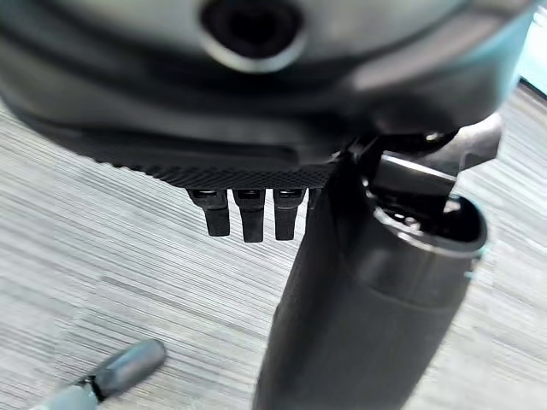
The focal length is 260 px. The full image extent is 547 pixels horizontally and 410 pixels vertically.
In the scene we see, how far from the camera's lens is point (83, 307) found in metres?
0.54

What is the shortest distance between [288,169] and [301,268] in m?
0.03

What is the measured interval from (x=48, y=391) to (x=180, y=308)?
281mm

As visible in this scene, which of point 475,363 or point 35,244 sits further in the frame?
point 475,363

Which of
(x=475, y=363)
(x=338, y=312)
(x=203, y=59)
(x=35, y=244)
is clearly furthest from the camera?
(x=475, y=363)

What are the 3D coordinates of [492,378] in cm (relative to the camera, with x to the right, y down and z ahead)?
(62.5, 49.5, 77.6)

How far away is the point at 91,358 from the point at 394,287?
68.7 cm

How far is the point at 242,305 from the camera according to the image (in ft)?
2.03

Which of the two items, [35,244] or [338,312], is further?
[35,244]

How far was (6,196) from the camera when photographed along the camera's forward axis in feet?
1.76

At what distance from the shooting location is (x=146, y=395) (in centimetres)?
53.6

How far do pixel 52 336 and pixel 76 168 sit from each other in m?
0.35

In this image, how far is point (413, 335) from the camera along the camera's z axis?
0.218 feet

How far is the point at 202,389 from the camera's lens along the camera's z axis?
0.57 metres

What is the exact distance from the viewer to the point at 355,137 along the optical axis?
6.1 cm

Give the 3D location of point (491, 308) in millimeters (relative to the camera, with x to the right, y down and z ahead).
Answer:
(641, 293, 809)

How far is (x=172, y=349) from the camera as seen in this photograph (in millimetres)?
570

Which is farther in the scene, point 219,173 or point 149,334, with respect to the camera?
point 149,334

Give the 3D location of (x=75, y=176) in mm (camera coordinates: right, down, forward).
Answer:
(-465, -86, 573)

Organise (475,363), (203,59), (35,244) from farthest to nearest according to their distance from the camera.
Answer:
(475,363)
(35,244)
(203,59)

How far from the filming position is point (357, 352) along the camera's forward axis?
2.79 inches

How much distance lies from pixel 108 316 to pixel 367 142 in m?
0.66

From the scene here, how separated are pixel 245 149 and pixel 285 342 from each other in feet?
0.21
